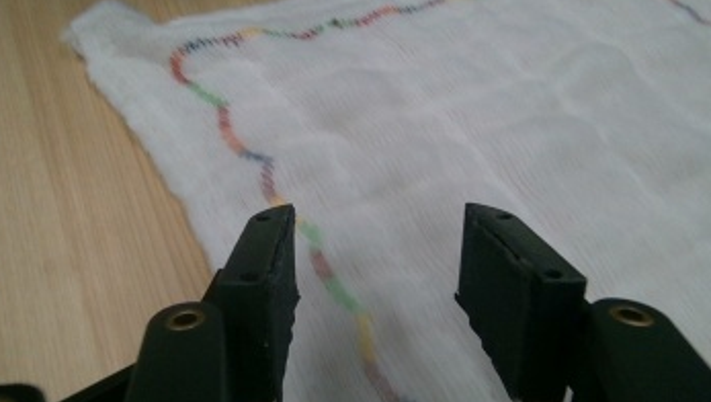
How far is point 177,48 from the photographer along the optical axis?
0.178m

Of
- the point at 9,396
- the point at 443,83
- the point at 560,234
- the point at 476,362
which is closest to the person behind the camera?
the point at 9,396

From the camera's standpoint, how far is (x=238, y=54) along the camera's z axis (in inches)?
7.09

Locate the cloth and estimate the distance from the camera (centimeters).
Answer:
(523, 95), 18.6 centimeters

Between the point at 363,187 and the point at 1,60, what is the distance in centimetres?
14.7

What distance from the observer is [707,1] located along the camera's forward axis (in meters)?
0.236

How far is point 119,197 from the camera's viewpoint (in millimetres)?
143

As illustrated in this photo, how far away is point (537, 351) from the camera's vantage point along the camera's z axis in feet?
0.240

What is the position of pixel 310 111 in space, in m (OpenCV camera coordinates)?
(-0.017, -0.034, 0.170)

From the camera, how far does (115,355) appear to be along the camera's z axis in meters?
0.120

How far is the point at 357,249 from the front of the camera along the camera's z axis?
0.473ft

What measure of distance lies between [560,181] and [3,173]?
7.61 inches

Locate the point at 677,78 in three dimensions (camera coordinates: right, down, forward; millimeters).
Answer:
(144, -55, 203)

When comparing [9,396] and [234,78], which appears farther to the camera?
[234,78]

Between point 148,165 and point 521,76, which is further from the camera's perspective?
point 521,76

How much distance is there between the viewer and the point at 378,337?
0.131 metres

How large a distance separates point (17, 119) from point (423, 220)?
0.482 feet

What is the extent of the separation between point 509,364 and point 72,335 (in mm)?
115
